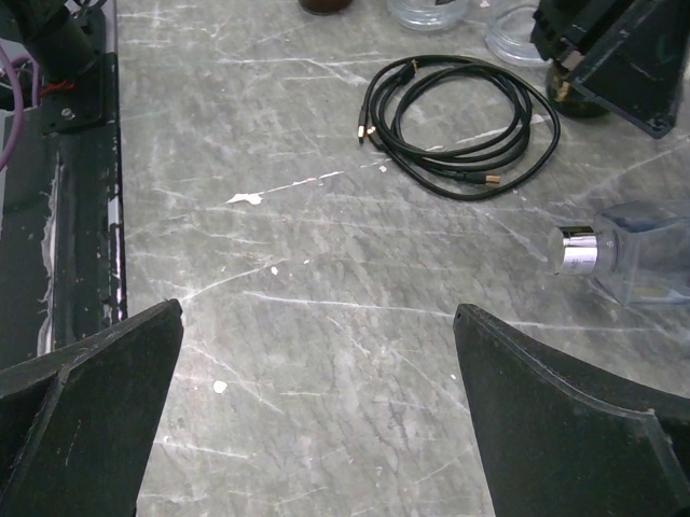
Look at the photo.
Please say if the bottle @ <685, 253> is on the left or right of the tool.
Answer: right
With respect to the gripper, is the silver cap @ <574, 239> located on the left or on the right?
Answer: right
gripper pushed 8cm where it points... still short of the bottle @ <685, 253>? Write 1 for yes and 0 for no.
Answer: 1
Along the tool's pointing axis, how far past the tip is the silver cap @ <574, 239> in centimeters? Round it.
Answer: 12cm
